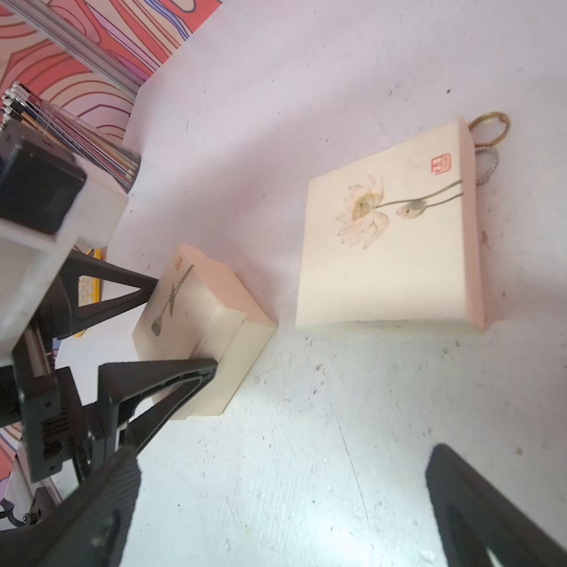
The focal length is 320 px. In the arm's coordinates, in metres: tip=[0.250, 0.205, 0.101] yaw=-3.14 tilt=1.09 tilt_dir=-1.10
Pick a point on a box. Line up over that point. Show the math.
Box: pixel (389, 270)
Where the gripper would land: (406, 457)
Gap right in the picture ≈ 0.020 m (measured in the arm's xy plane; from this camera angle, the point appears left of the landing spot)
Gap up in the picture ≈ 0.076 m
Picture right, in the arm's axes = (cos(yaw), sin(yaw)) = (cos(-3.14), sin(-3.14)) = (-1.000, -0.002)
Picture up, in the arm's axes = (-sin(yaw), cos(yaw)) = (0.002, -1.000)
Move = gap right × picture right + gap up × picture up = 0.020 × (-1.000, -0.002) + 0.076 × (0.002, -1.000) = (-0.020, -0.076) m
New position = tip + move = (0.250, 0.205) + (-0.020, -0.076) = (0.230, 0.129) m
Length of the move = √((-0.020)² + (-0.076)²) = 0.079 m
Lined up before moving (within 0.02 m)? 0.079 ≥ 0.02, so no
